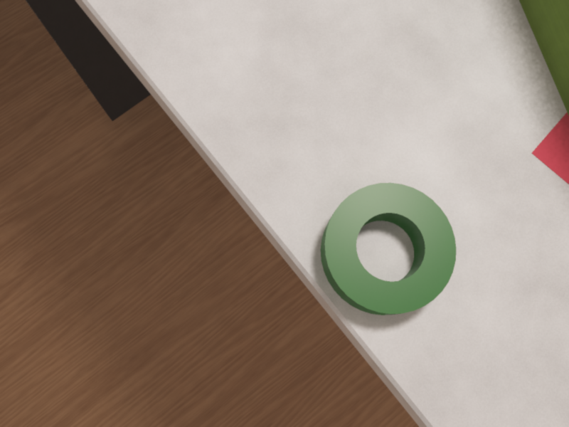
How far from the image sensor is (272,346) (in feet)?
3.40

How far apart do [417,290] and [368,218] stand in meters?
0.04

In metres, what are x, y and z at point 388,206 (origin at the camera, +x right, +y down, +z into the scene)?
(0.049, -0.003, 0.257)

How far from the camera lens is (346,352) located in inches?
40.85

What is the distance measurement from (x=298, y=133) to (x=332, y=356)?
0.82 m

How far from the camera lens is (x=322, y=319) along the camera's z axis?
3.440 ft

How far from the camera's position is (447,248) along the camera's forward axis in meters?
0.25

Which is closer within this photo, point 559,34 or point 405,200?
point 405,200

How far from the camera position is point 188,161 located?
3.622 feet

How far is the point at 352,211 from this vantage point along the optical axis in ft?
0.84

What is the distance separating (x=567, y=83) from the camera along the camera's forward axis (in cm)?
28.5

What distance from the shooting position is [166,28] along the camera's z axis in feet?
0.96

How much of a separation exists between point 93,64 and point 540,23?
0.79m

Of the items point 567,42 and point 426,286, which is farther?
point 567,42

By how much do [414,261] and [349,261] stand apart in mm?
38

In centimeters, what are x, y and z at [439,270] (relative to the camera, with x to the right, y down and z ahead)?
(7.1, 2.6, 25.2)

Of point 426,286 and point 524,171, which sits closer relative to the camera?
point 426,286

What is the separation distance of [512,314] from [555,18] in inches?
5.95

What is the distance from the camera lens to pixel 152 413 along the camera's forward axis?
3.286 feet

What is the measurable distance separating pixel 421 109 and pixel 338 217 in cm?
8.1

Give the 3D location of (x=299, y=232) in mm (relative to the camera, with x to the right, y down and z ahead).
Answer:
(8, 9, 273)
